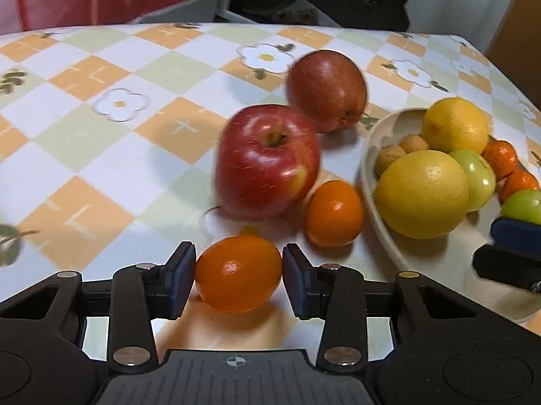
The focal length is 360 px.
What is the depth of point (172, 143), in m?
0.252
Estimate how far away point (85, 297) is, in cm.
8.9
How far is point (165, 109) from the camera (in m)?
0.275
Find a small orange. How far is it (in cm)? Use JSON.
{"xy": [237, 279], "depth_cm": 14.2}
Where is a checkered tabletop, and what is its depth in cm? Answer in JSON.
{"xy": [53, 149], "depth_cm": 23.2}
